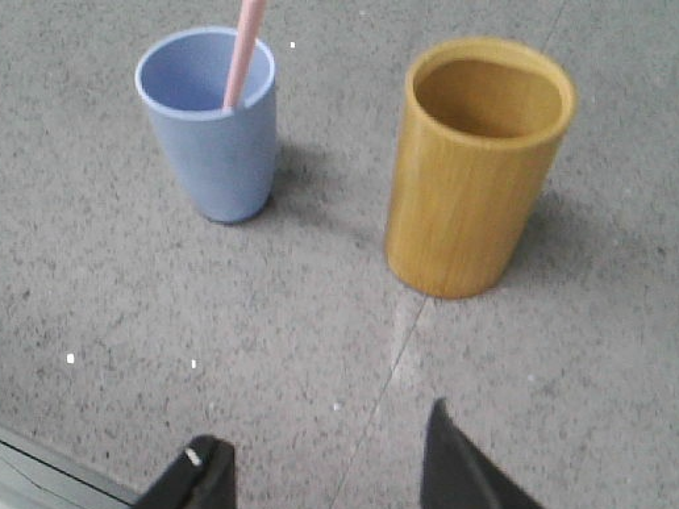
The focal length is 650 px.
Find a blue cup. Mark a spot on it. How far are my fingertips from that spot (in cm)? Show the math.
Where the fingertips would meet: at (329, 478), depth ≈ 11.7 cm
Blue cup: at (219, 150), depth ≈ 36.5 cm
Forward = object depth - fingertip depth = 36.5 - 11.7 = 24.8 cm
Right of the fingertips ≈ -5.6 cm
Down from the fingertips ≈ -11.6 cm
Straight-line distance = √(forward² + right² + down²) = √(24.8² + (-5.6)² + (-11.6)²) = 27.9 cm
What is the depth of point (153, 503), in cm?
8.8
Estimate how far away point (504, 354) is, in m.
0.382
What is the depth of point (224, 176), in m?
0.387
